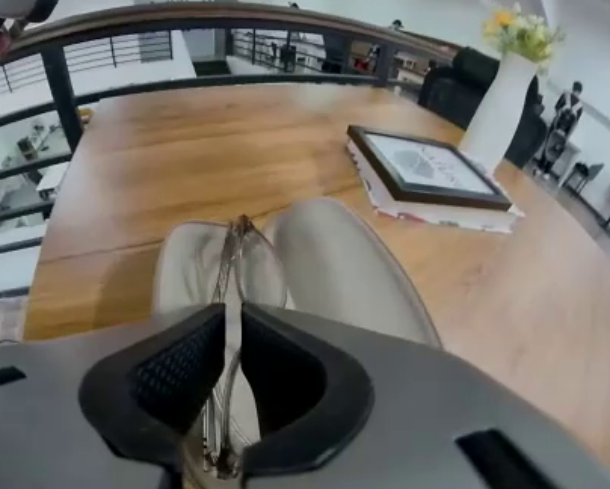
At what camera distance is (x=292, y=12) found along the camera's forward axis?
0.499m

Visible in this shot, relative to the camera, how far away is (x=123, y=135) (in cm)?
26.4

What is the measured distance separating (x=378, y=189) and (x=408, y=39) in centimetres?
111.1

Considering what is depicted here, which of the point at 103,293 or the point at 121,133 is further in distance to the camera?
the point at 121,133

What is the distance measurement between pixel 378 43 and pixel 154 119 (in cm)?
97.3

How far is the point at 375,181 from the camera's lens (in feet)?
0.938

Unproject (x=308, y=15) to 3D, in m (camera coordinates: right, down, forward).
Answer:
(0.065, -0.733, 0.532)

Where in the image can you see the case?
(357,257)

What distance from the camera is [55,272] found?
0.125 metres

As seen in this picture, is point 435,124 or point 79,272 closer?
point 79,272

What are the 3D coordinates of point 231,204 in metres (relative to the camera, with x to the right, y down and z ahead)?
(-0.077, -0.042, 0.233)

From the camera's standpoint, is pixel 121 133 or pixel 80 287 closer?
pixel 80 287

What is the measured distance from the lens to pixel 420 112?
2.246 feet

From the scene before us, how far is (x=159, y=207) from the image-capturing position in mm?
203

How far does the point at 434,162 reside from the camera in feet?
1.025

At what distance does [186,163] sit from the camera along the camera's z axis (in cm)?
25.7

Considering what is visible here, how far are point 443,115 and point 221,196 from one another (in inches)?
39.75

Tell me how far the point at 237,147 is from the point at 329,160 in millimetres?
143
